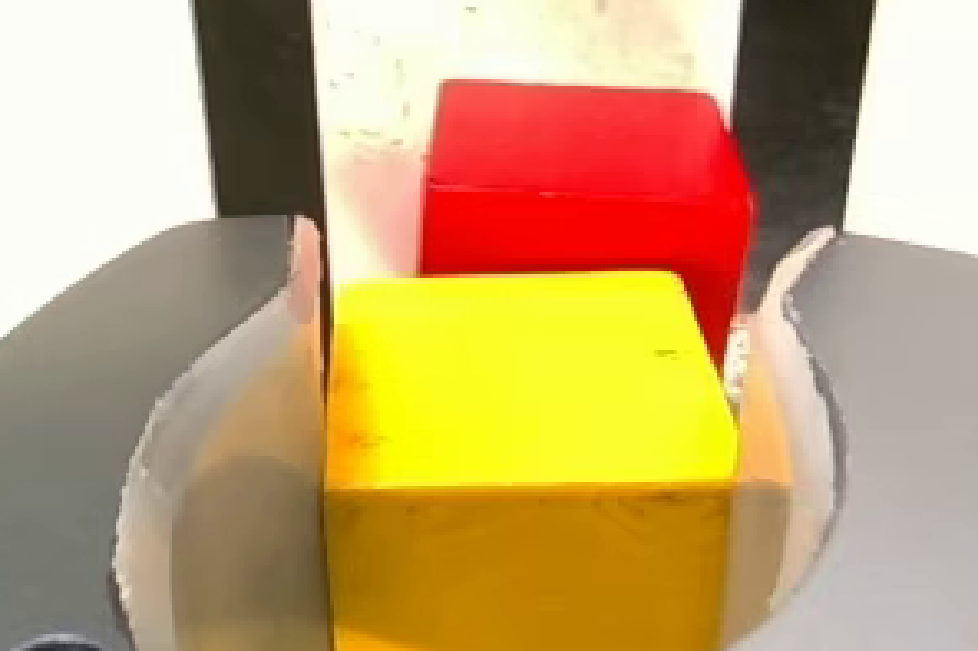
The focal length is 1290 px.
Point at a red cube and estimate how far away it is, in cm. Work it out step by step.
Pixel: (586, 190)
Edges: (424, 172), (748, 236)
Size in pixels = √((748 − 424)² + (236 − 172)²) = 330 px
Real size ≈ 3.9 cm
Distance from the camera = focal length × real size / size in pixels = 1290 × 3.9 / 330 = 15.2 cm
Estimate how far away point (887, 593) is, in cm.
6.8
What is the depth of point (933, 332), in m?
0.086
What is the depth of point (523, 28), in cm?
18.1
